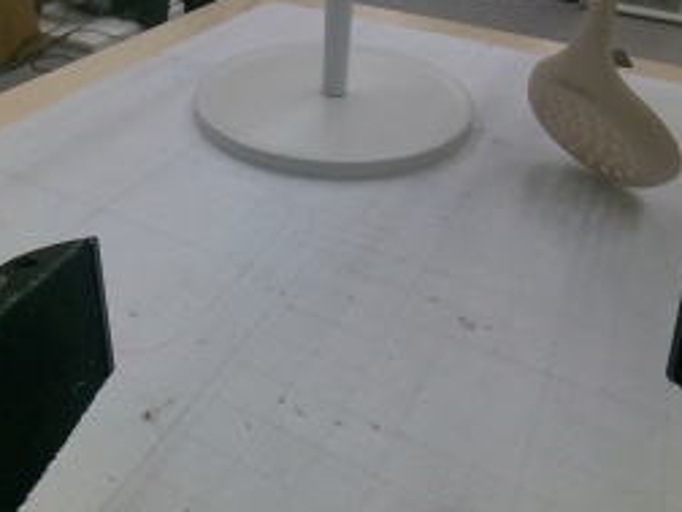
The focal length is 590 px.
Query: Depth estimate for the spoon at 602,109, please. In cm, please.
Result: About 32.0 cm.
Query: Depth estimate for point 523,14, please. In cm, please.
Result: About 282.8 cm.
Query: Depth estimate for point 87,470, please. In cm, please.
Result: About 21.2 cm.
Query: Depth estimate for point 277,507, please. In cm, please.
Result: About 20.5 cm.
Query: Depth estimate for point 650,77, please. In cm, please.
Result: About 53.7 cm.
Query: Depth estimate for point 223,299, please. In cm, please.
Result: About 28.2 cm.
